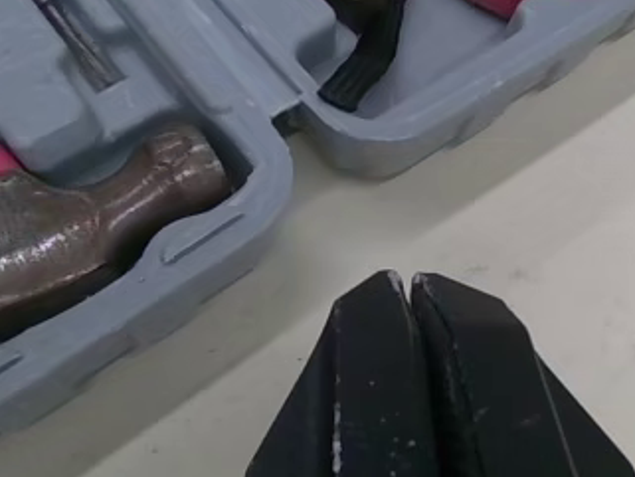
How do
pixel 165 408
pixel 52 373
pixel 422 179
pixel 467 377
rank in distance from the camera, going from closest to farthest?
1. pixel 467 377
2. pixel 52 373
3. pixel 165 408
4. pixel 422 179

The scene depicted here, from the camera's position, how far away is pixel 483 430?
6.4 cm

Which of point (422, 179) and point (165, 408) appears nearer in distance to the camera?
point (165, 408)

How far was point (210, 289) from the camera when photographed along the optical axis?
0.455 ft

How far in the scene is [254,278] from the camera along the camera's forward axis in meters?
0.153

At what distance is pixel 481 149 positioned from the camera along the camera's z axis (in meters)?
0.166

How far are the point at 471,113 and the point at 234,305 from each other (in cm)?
5.9

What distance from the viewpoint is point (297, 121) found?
0.504 feet

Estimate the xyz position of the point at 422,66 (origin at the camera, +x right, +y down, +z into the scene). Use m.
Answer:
(0.023, -0.038, 0.168)

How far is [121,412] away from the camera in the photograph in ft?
0.464

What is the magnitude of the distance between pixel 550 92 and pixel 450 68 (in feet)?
0.081

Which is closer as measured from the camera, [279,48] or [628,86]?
[279,48]

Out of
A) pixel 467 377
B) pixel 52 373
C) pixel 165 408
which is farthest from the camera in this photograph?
pixel 165 408

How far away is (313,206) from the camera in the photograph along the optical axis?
15.9 centimetres

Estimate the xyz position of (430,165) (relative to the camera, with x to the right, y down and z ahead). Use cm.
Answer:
(2.4, -1.6, 16.4)

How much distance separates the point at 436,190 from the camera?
0.162 meters

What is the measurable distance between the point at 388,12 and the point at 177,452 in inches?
3.91

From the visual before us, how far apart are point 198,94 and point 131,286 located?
0.127 ft

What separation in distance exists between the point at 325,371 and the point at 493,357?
0.053 ft

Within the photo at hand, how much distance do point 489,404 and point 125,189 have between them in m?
0.088

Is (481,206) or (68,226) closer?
(68,226)

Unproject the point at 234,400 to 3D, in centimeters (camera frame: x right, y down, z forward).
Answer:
(-1.5, 3.0, 14.3)

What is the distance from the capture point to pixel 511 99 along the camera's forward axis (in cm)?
15.8
